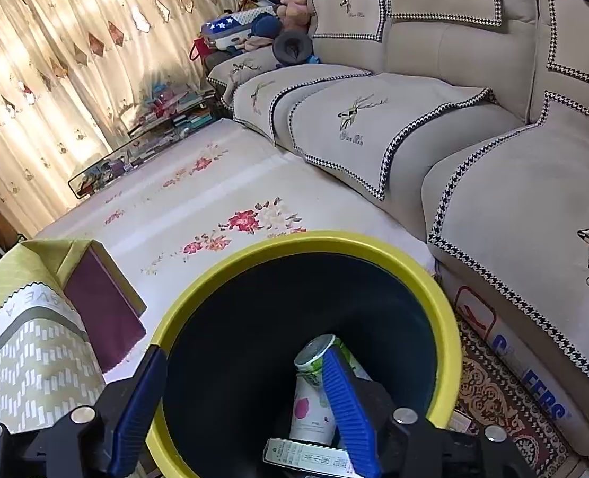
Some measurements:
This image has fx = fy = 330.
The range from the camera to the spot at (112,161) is 2.15 meters.
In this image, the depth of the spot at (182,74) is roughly 2.36 meters.
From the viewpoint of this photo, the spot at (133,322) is 0.57 meters away.
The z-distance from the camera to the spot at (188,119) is 2.25 meters.
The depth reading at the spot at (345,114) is 0.98 meters.
